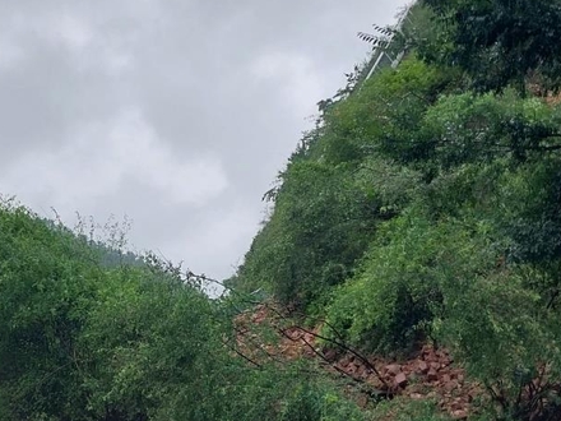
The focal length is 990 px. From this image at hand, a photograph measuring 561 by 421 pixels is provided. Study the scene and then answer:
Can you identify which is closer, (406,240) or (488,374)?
(488,374)

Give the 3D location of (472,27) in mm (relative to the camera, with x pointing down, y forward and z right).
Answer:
(-1784, 10159, 1855)

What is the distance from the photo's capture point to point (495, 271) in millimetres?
10509

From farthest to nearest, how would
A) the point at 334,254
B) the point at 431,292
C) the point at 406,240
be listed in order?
1. the point at 334,254
2. the point at 406,240
3. the point at 431,292

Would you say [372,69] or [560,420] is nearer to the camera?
[560,420]

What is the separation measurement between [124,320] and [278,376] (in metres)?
1.82

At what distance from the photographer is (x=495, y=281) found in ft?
33.5

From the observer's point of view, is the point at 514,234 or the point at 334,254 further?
the point at 334,254

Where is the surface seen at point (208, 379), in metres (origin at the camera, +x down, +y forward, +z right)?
(1.72, 10.06, -0.73)

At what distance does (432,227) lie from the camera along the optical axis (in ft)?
48.3

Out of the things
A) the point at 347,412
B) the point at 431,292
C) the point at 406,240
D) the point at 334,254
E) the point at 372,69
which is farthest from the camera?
the point at 372,69

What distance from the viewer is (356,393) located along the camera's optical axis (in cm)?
1155

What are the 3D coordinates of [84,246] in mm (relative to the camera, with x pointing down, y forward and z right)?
(475, 12868, -2567)

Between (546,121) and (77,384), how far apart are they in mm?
5672

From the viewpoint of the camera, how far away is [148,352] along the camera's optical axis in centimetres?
1006

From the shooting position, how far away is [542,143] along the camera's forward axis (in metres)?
9.96

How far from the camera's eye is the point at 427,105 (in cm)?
2306

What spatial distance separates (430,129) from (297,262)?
6523 millimetres

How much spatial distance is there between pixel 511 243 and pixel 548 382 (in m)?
1.60

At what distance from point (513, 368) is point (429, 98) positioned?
1477cm

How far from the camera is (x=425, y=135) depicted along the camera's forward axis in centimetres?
1115

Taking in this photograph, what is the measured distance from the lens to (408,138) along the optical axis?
11106 mm

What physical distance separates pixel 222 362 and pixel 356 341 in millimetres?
4758
